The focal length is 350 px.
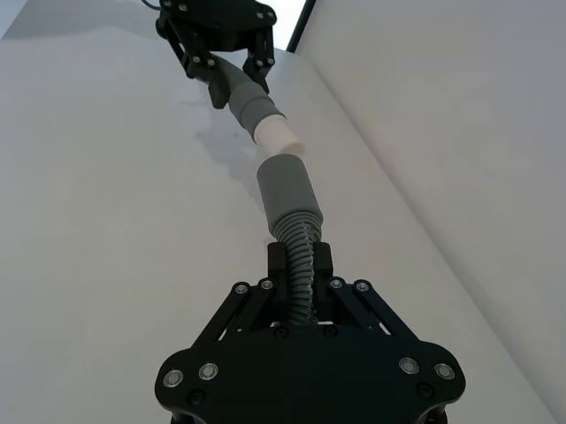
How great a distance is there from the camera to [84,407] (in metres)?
0.184

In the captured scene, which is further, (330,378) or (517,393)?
(517,393)

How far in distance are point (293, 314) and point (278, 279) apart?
1.6cm

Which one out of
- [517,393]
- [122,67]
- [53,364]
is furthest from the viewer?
[122,67]

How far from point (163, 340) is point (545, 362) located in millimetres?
317

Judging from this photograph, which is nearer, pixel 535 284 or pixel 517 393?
pixel 517 393

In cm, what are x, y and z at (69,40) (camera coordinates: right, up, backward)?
(-29.5, 23.5, -47.0)

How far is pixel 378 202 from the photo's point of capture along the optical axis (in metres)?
0.404

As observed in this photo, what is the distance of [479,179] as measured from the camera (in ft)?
1.209

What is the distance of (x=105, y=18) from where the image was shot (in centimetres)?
54.5

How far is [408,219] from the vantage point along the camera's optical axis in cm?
39.7

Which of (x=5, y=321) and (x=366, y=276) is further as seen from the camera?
(x=366, y=276)

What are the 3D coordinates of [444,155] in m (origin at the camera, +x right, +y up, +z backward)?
(0.190, 0.068, -0.412)

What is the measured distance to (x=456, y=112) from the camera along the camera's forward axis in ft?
1.301

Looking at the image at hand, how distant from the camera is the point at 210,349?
11.1 centimetres

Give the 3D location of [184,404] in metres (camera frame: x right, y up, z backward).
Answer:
(-0.027, -0.053, -0.094)

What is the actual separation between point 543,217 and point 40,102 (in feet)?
1.680

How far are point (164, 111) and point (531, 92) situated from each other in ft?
1.262

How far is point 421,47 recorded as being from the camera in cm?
44.5

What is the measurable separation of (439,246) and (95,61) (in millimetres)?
489

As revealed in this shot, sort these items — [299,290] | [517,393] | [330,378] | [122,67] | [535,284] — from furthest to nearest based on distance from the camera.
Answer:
[122,67] > [535,284] > [517,393] > [299,290] > [330,378]

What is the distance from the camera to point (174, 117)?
410 mm

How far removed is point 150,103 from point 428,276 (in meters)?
0.367
